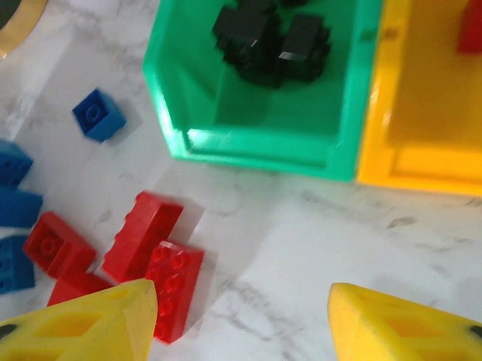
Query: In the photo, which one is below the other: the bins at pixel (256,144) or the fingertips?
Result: The fingertips
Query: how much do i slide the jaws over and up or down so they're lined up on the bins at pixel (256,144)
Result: Right: 0.8 cm, up: 1.9 cm
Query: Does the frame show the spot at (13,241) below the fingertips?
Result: No
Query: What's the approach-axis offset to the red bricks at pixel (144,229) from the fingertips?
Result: 9.9 cm
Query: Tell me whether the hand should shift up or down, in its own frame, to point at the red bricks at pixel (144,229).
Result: Down
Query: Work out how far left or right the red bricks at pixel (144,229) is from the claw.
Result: Left: 6.7 cm
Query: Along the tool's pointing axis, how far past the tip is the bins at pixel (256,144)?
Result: 10.0 cm
